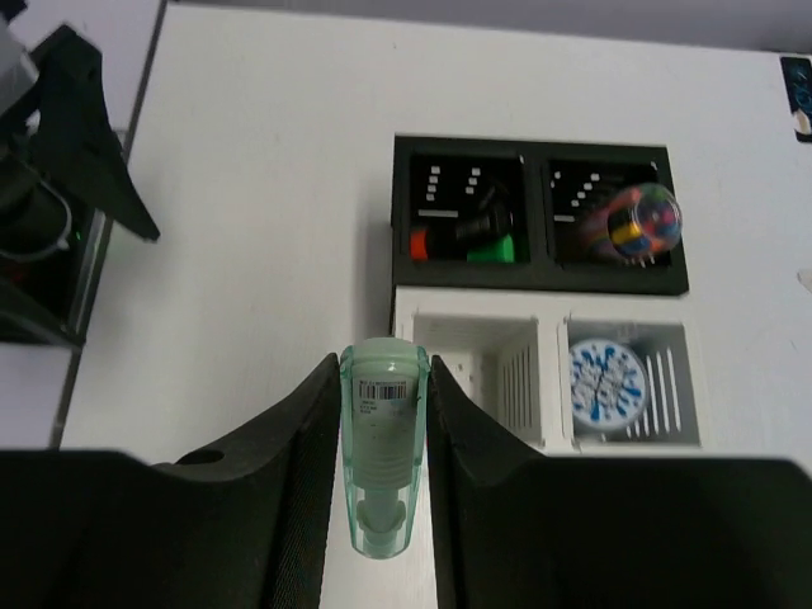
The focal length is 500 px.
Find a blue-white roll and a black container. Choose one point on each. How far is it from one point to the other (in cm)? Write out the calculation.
Blue-white roll: pixel (613, 381), depth ~ 32.5 cm
Black container: pixel (536, 209), depth ~ 31.9 cm
Offset in the image plane ~ 12.3 cm
Depth offset = 32.5 - 31.9 = 0.6 cm
Total distance = sqrt(offset in the image plane**2 + depth offset**2) = sqrt(12.3**2 + 0.6**2) = 12.3 cm
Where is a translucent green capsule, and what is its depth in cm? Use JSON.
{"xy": [383, 470], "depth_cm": 15.3}
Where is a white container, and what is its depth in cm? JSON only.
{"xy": [546, 302], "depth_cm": 30.2}
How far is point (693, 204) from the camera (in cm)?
47.8
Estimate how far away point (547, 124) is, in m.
0.49
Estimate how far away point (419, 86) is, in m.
0.50
